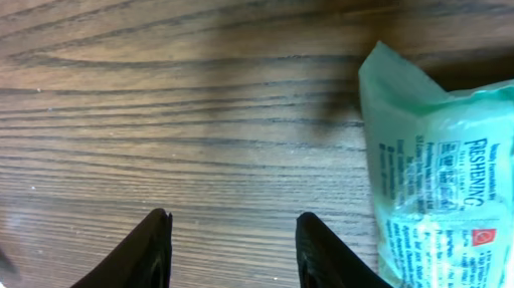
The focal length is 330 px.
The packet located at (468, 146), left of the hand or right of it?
Right

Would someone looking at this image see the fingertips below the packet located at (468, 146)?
Yes

